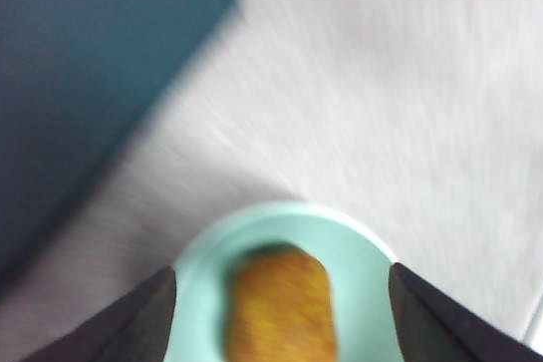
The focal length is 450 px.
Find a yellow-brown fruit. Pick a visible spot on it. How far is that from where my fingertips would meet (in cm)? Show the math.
Where the fingertips would meet: pixel (288, 277), depth ≈ 12.3 cm
Yellow-brown fruit: pixel (282, 323), depth ≈ 20.2 cm
Ahead = object depth - fingertip depth = 20.2 - 12.3 = 7.9 cm
Right of the fingertips ≈ -0.2 cm
Down from the fingertips ≈ 3.9 cm
Distance = sqrt(ahead^2 + right^2 + down^2) = sqrt(7.9^2 + (-0.2)^2 + 3.9^2) = 8.8 cm
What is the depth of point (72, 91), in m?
0.259
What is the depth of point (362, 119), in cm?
29.2
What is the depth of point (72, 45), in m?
0.267
